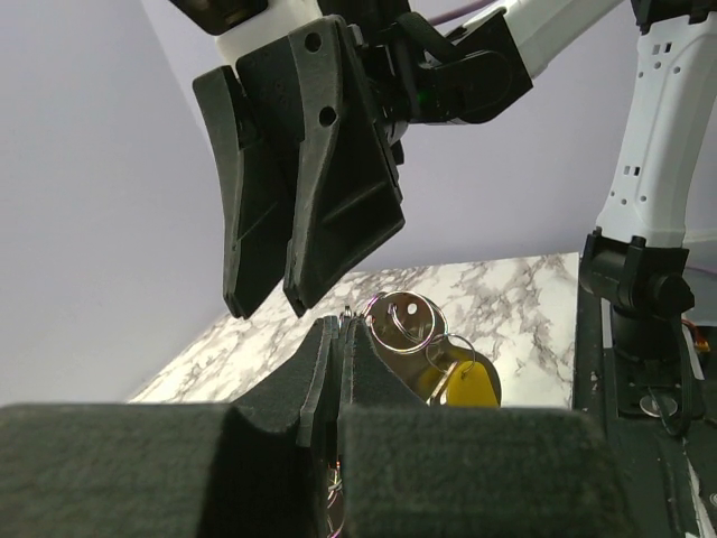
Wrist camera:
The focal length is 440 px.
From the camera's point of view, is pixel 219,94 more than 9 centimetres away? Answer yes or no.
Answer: Yes.
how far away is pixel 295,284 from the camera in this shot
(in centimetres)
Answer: 16.5 centimetres.
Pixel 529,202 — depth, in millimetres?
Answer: 759 millimetres.
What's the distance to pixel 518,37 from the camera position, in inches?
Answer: 11.6 inches.
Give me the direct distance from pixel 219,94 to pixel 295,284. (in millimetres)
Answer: 104 millimetres.
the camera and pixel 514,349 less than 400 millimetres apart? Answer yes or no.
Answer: No.
